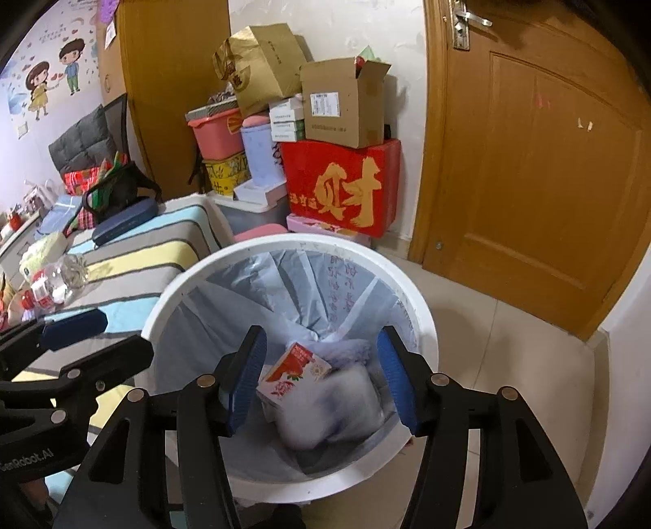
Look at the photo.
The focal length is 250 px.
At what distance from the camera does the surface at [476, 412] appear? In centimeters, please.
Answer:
The depth is 5.9 centimeters.
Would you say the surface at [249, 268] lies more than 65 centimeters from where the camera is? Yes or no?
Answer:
No.
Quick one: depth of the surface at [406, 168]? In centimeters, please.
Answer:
About 76.0 centimeters from the camera.
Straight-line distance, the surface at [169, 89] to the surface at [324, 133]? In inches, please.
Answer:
Approximately 28.6 inches.
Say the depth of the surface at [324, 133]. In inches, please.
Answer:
26.8 inches from the camera.
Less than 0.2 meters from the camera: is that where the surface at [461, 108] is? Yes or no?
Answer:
No.
